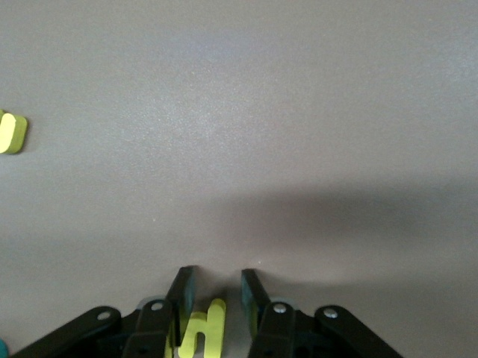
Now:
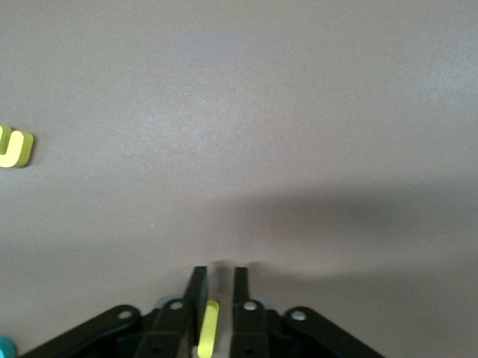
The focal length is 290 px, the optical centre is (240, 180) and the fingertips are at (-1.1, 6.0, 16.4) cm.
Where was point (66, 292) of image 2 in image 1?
[61, 291]
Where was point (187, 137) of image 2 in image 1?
[193, 122]
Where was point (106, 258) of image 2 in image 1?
[104, 254]
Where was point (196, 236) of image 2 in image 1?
[202, 232]
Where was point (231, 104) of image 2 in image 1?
[236, 98]
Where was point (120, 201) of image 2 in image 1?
[120, 192]
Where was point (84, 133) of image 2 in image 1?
[81, 117]
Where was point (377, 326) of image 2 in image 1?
[400, 336]
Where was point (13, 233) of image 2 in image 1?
[5, 225]
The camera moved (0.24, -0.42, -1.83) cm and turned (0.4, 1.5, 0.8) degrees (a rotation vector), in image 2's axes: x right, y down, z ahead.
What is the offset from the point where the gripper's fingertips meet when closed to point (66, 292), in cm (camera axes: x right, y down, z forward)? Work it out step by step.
Match in image 1: (61, 291)
Lens distortion: small
Without the rotation = (61, 291) rotated by (-0.4, -1.5, -0.8) degrees = (51, 298)
Parallax in x = 51 - 66 = -15 px
Pixels from centre = 51 - 240 = -189 px
Depth = (focal length * move right - pixels from centre * move ahead) / parallax = (290 * 0.24 - (-189) * (-1.83)) / (-15) = (69.6 - 345.87) / (-15) = -276.27 / (-15) = 18.4 cm
Right of the camera ~ -11.2 cm
Down from the camera ~ 7.2 cm
From the fingertips = (right, down, depth) - fingertips = (-11.2, 7.2, 18.4) - (-1.1, 6.0, 16.4) = (-10.1, 1.2, 2.0) cm
Is that point where the fingertips would close? no
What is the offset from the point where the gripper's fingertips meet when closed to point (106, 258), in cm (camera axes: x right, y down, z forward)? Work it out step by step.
Match in image 1: (104, 254)
Lens distortion: small
Without the rotation = (104, 254) rotated by (-0.4, -1.5, -0.8) degrees = (95, 259)
Parallax in x = 95 - 106 = -11 px
Pixels from centre = 95 - 240 = -145 px
Depth = (focal length * move right - pixels from centre * move ahead) / parallax = (290 * 0.24 - (-145) * (-1.83)) / (-11) = (69.6 - 265.35) / (-11) = -195.75 / (-11) = 17.8 cm
Right of the camera = (x - centre x) * depth / focal length = (106 - 240) * 17.8 / 290 = -8.2 cm
Down from the camera = (y - centre y) * depth / focal length = (258 - 180) * 17.8 / 290 = 4.8 cm
From the fingertips = (right, down, depth) - fingertips = (-8.2, 4.8, 17.8) - (-1.1, 6.0, 16.4) = (-7.1, -1.2, 1.4) cm
Is that point where the fingertips would close? no
